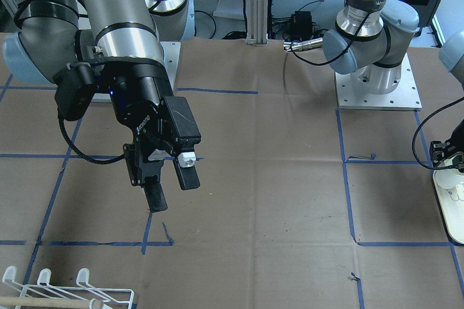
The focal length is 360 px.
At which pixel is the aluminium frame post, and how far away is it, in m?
(257, 11), 1.092 m
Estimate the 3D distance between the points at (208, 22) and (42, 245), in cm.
188.6
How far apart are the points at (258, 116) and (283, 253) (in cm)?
41.8
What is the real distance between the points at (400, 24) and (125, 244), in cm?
86.0
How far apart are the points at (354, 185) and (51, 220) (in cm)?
74.5
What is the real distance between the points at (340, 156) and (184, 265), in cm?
49.1
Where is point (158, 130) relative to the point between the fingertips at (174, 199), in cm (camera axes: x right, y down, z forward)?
-1.3, -8.2, -1.7
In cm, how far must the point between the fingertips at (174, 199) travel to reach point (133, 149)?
10.8
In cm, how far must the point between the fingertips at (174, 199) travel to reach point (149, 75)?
15.3
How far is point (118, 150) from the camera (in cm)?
96.6
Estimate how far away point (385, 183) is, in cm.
95.2
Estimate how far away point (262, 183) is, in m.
0.937
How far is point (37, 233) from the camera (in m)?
0.833
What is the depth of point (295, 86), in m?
1.106
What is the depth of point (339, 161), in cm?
98.4
